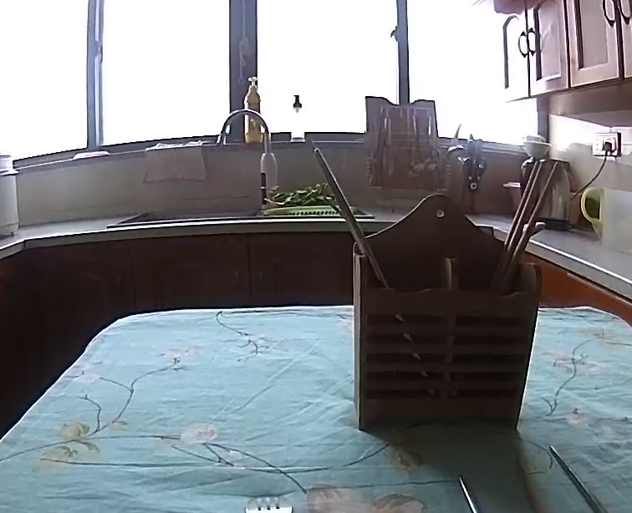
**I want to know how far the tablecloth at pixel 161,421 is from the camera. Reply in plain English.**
0.37 m, roughly.

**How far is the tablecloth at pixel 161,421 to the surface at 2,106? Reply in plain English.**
It comes to 2.09 m.

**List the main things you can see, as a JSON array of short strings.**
["wooden utensil holder", "chopsticks", "floral tablecloth", "table", "faucet", "sink", "leafy greens", "yellow bottle", "windows", "cabinets", "power outlet"]

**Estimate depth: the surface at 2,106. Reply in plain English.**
Close to 1.89 m.

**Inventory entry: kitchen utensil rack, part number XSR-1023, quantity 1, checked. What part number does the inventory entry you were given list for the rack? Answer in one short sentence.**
The part number listed is XSR-1023.

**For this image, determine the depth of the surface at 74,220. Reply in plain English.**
1.63 m from the camera.

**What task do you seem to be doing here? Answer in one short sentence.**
I seem to be handling utensils at a table, perhaps putting them into a holder or taking them out.

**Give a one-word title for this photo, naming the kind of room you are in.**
Kitchen

